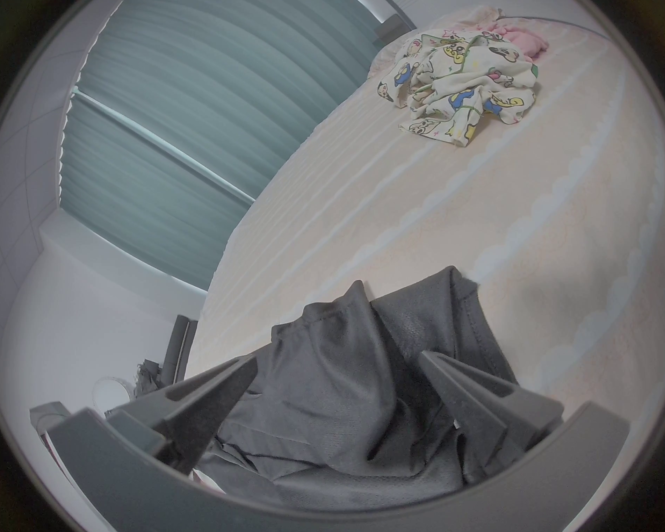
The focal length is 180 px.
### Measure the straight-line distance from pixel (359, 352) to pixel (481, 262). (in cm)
10.9 cm

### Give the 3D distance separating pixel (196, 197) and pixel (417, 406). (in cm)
196.2 cm

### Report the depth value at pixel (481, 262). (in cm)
10.2 cm

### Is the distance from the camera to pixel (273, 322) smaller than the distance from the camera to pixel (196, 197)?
yes

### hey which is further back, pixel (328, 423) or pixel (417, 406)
pixel (328, 423)

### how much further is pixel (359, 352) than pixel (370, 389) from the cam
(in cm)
2.2 cm

